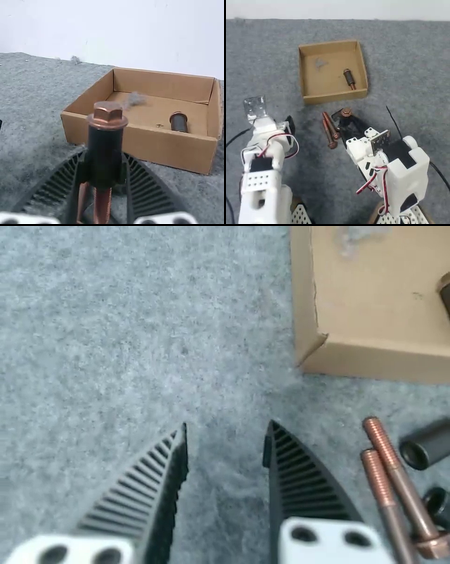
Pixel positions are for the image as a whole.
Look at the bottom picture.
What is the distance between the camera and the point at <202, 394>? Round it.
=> 18 cm.
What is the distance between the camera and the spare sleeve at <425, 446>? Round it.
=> 17 cm.
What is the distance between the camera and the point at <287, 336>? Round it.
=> 20 cm.
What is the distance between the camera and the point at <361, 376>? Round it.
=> 19 cm.
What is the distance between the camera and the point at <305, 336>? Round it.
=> 17 cm.
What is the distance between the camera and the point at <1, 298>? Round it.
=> 19 cm.
